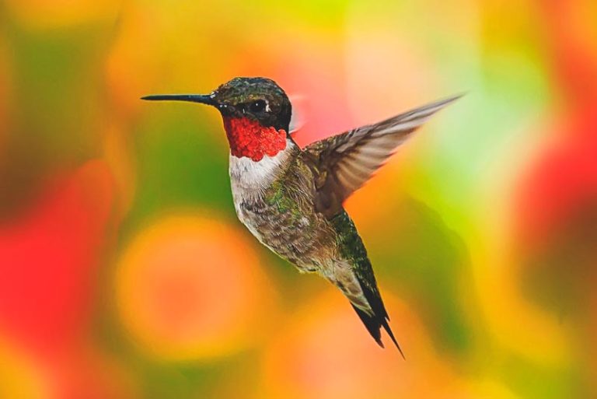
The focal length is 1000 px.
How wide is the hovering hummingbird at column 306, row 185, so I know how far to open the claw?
My estimate is 72 millimeters.
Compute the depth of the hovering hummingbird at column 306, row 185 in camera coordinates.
Somewhere near 226 millimeters.
